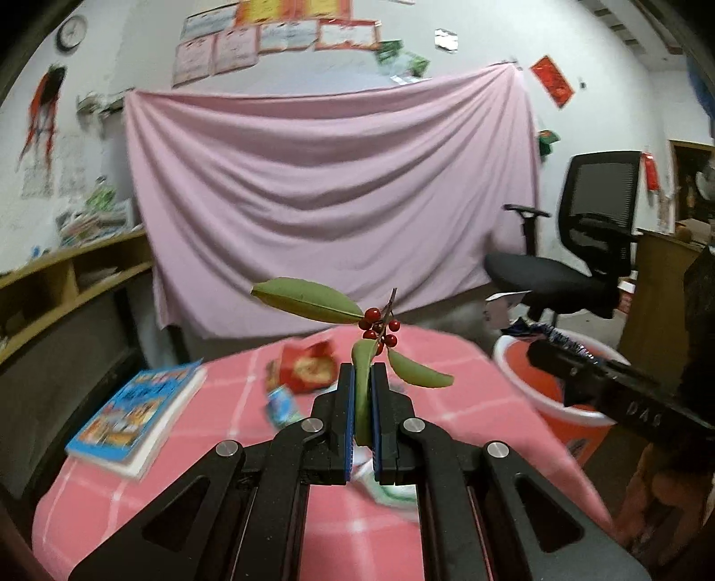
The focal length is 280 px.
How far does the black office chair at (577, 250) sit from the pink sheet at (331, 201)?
101.9 cm

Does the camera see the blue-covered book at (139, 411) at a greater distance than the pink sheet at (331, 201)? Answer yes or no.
no

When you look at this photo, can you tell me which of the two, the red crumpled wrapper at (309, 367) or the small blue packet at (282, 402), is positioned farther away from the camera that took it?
the red crumpled wrapper

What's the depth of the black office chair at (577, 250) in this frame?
85.1 cm

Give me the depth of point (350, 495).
16.4 cm

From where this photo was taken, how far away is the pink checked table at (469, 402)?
27.3 cm

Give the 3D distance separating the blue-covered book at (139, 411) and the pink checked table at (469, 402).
38.0 cm

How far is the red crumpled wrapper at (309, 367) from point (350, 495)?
16.3 cm

